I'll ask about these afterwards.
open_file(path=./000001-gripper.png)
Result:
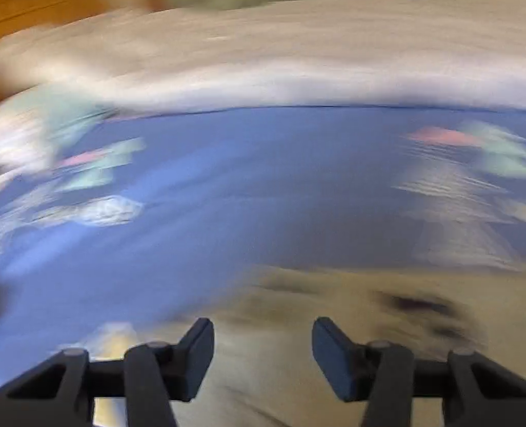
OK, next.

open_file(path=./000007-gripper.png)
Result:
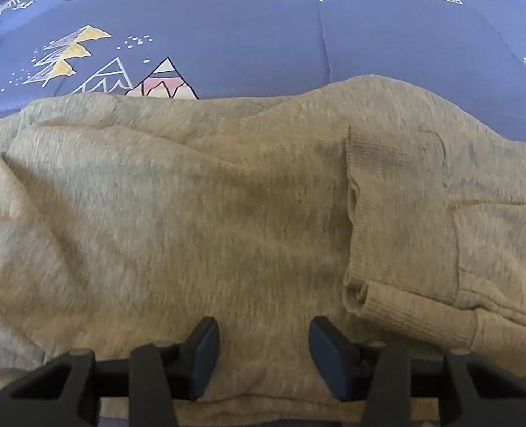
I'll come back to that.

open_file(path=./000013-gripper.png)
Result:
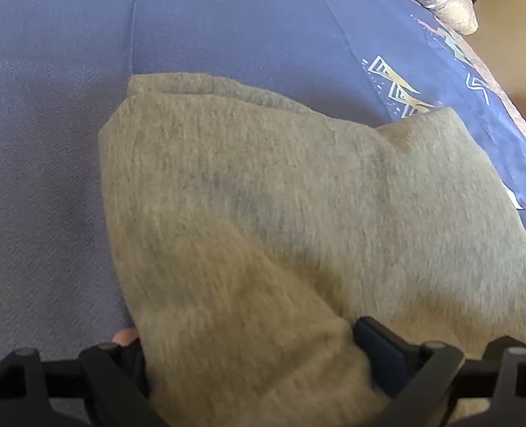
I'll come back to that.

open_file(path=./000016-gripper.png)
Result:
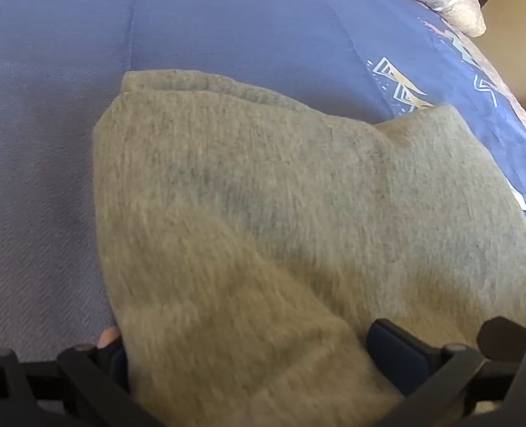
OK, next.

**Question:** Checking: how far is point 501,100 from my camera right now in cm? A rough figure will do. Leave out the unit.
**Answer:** 62

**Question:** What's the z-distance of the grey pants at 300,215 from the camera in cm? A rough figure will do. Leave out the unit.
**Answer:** 14

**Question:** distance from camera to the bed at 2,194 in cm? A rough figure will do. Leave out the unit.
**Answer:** 15

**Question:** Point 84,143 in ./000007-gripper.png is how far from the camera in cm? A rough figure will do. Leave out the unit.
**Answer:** 18

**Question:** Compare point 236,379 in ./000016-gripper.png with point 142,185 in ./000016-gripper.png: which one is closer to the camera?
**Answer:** point 236,379 in ./000016-gripper.png

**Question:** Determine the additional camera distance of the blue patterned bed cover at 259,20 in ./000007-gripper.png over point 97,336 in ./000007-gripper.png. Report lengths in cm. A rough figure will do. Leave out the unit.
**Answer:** 24

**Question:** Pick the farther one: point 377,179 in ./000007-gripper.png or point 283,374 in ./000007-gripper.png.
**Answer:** point 377,179 in ./000007-gripper.png

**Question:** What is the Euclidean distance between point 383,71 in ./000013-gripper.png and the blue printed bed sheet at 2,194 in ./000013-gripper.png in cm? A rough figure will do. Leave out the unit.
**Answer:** 42

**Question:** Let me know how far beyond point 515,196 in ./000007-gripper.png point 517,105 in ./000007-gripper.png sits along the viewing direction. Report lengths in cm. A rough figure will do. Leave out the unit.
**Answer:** 12

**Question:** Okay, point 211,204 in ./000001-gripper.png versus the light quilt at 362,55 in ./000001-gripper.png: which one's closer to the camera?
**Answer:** point 211,204 in ./000001-gripper.png

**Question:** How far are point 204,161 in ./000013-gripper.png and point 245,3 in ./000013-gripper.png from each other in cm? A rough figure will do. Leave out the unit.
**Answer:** 31

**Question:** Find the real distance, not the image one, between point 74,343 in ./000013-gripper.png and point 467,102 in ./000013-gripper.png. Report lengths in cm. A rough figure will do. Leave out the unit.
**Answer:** 61

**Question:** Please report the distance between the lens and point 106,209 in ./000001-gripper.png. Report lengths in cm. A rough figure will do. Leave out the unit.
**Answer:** 47

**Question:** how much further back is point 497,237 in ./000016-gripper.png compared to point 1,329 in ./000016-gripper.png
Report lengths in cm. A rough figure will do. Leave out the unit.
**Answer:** 6

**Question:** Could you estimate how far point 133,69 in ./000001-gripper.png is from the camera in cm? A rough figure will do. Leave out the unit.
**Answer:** 79

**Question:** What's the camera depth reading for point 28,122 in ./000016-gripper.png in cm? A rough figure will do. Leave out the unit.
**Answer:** 18

